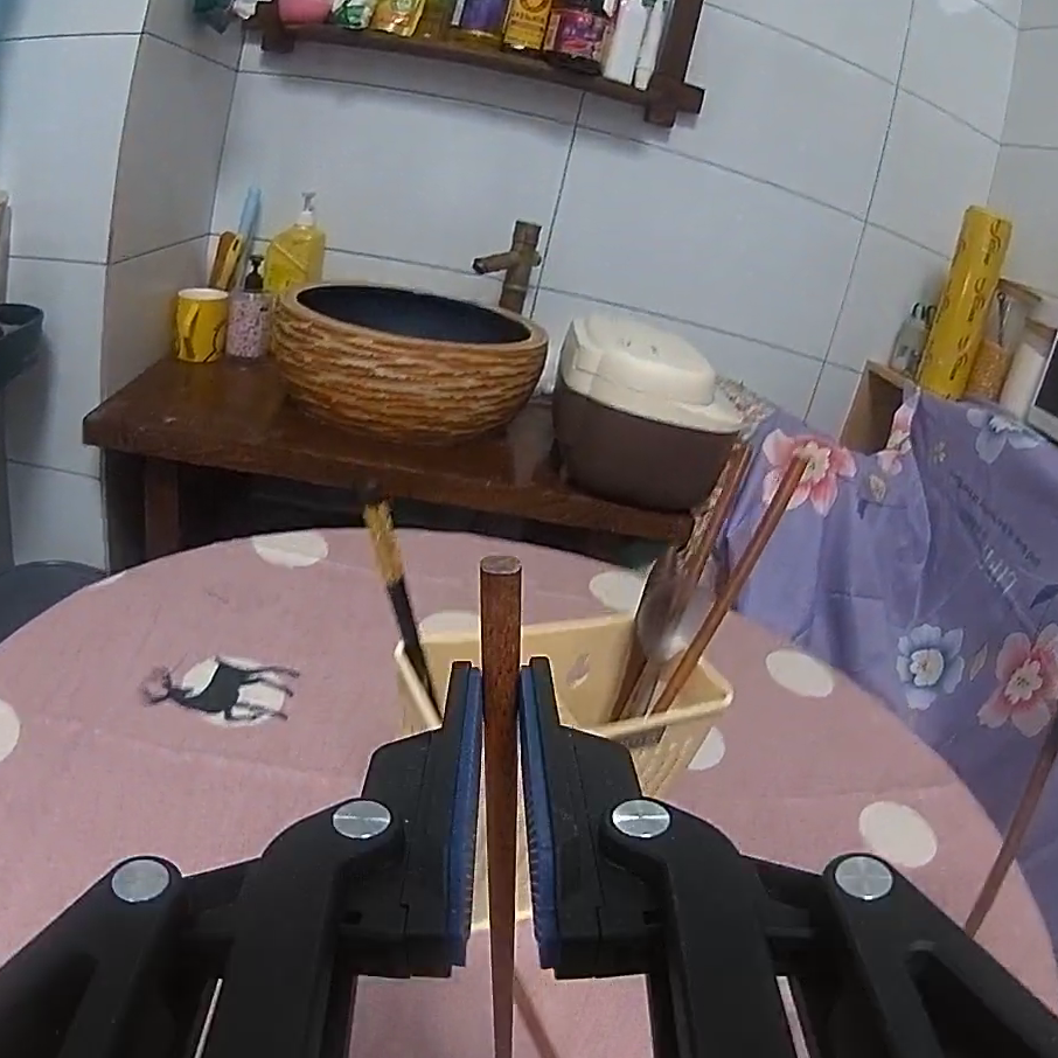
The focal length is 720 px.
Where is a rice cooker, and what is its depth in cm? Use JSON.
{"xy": [652, 417], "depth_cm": 80.9}
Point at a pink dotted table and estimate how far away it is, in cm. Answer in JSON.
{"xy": [91, 767], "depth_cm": 35.8}
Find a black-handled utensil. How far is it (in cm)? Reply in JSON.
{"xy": [401, 604], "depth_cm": 28.7}
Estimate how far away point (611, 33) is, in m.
0.957
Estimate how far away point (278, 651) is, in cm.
50.3
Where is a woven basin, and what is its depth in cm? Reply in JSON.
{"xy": [412, 359], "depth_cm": 82.8}
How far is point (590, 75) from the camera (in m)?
0.989
